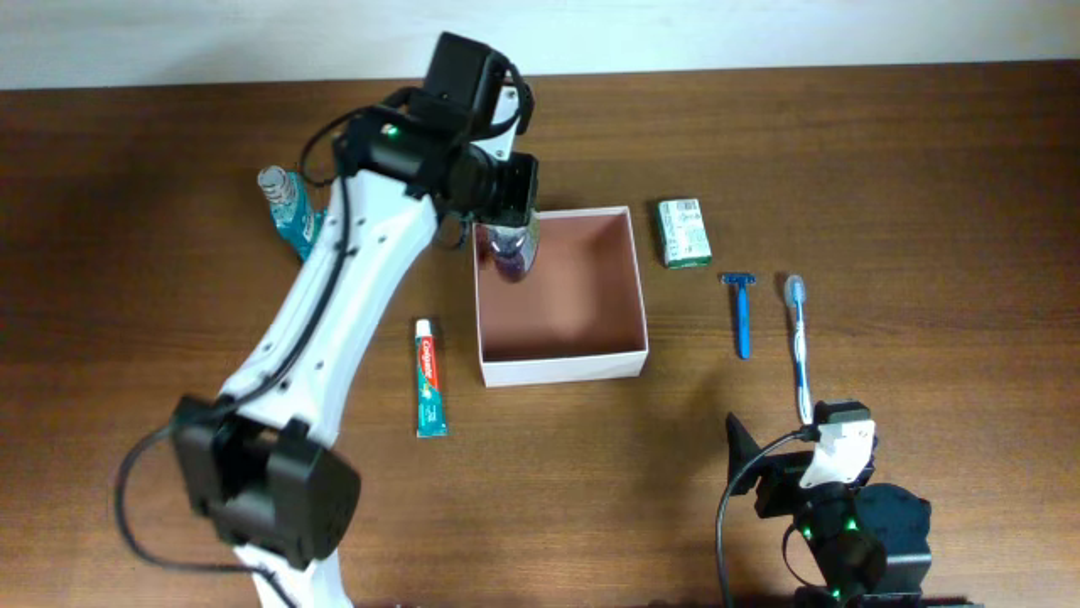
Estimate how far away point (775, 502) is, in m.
0.725
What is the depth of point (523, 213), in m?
0.685
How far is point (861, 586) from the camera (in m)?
0.610
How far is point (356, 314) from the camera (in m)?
0.478
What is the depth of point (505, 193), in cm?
68.9
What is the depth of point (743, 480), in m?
0.726
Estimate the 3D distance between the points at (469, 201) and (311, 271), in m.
0.191
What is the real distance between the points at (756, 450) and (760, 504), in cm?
5.4
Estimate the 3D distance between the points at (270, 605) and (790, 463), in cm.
46.1
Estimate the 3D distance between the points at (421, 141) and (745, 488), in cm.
45.4
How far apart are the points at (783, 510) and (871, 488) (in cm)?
13.5
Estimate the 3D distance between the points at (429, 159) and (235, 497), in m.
0.249
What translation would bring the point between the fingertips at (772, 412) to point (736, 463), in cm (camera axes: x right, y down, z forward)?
-4.5, 4.6, -3.3
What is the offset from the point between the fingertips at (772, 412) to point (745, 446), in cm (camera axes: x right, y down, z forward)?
-4.7, 2.2, -7.2
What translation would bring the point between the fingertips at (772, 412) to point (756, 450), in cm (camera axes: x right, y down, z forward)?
-3.8, 2.4, -7.7
